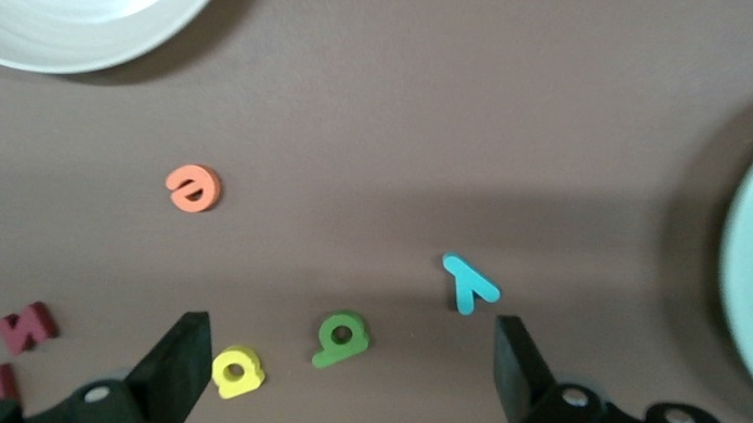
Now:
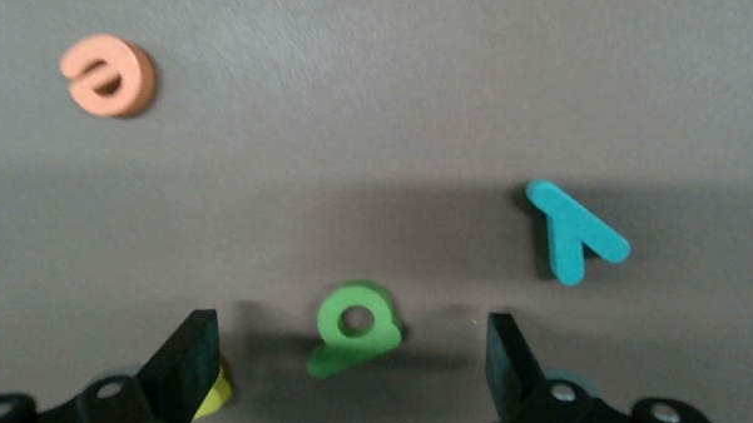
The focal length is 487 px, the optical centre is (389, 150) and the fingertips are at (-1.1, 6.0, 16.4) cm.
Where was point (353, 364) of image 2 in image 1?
[340, 360]
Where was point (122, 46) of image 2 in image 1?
[203, 171]
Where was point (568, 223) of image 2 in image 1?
[464, 279]
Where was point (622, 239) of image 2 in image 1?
[495, 288]
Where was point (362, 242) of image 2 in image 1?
[346, 287]
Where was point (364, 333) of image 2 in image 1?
[346, 341]
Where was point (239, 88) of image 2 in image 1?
[273, 192]
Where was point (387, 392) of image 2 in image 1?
[362, 376]
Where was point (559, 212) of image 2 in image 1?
[459, 273]
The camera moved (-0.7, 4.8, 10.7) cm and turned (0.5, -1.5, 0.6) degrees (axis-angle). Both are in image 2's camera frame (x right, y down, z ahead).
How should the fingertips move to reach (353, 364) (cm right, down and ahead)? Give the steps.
Match in image 1: (340, 360)
Lens distortion: small
Without the rotation = (340, 360) rotated by (-0.5, 1.5, -0.6) degrees = (355, 365)
Disparity in x = 355 − 353 = 2 px, too small to triangulate
Depth by eye ≈ 15.5 cm
Right of the camera = (x − centre x) × depth / focal length = (353 − 389) × 15.5 / 487 = -1.1 cm
Down from the camera = (y − centre y) × depth / focal length = (364 − 150) × 15.5 / 487 = 6.8 cm
From the fingertips = (right, down, depth) − fingertips = (-1.1, 6.8, 15.5) − (-1.1, 6.0, 16.4) = (0.0, 0.8, -0.9) cm
Is that point where the fingertips would close? yes
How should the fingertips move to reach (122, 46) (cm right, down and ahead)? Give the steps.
Match in image 1: (203, 171)
Lens distortion: small
Without the rotation = (203, 171) rotated by (-0.5, 1.5, -0.6) degrees = (218, 177)
Disparity in y = 177 − 46 = 131 px
Pixels from centre = 177 − 150 = 27 px
Depth = (focal length × move down − pixels from centre × move ahead) / disparity = (487 × 4.8 − 27 × 10.7) / 131 = (2337.6 − 288.9) / 131 = 2048.7 / 131 = 15.6 cm
Right of the camera ≈ -8.7 cm
Down from the camera ≈ -3.4 cm
From the fingertips = (right, down, depth) − fingertips = (-8.7, -3.4, 15.6) − (-1.1, 6.0, 16.4) = (-7.6, -9.4, -0.8) cm
Is that point where the fingertips would close? no
